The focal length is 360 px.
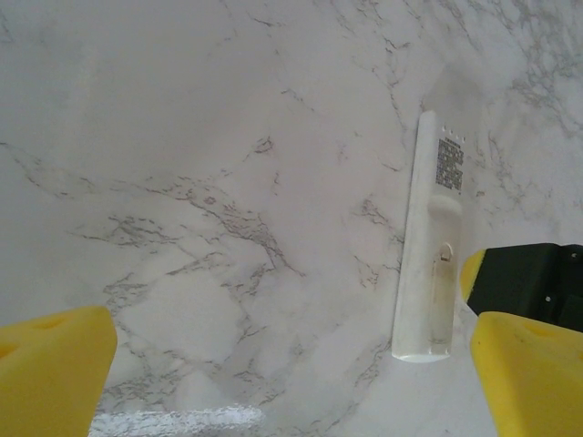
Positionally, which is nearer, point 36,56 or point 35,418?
point 35,418

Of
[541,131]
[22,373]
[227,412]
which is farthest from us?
[541,131]

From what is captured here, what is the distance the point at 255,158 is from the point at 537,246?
159mm

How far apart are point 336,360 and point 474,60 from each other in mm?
290

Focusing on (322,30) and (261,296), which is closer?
(261,296)

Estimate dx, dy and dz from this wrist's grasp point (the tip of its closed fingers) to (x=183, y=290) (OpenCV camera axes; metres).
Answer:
(-0.053, 0.006, 0.078)

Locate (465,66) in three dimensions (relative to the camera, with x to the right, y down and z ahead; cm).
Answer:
(15.6, -13.5, 31.6)

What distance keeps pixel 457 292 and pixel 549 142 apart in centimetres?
24.7

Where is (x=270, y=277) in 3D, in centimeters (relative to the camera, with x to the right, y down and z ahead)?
(-1.1, 3.4, 20.0)

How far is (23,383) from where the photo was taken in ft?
0.21

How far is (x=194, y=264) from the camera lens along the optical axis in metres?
0.18

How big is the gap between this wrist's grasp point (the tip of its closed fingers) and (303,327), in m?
0.12

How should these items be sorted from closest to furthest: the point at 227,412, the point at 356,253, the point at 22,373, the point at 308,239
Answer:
the point at 22,373, the point at 227,412, the point at 308,239, the point at 356,253

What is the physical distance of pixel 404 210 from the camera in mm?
264

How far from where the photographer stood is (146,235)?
0.16 meters

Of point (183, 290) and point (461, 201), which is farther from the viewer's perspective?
point (461, 201)

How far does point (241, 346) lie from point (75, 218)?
10.2 centimetres

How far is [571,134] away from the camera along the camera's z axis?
1.469ft

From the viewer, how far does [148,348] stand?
6.43 inches

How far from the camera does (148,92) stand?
0.17 m

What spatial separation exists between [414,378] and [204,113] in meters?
0.24

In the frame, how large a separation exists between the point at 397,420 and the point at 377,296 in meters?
0.09

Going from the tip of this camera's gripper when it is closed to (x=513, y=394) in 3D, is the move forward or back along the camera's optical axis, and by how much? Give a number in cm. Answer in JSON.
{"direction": "back", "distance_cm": 1.7}

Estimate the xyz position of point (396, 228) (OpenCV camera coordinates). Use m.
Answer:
(0.077, 0.008, 0.259)

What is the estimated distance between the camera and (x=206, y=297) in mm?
179

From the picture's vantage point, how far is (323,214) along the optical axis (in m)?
0.22

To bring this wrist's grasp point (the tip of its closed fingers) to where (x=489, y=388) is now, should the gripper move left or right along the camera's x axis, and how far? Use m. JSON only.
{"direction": "right", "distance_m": 0.049}
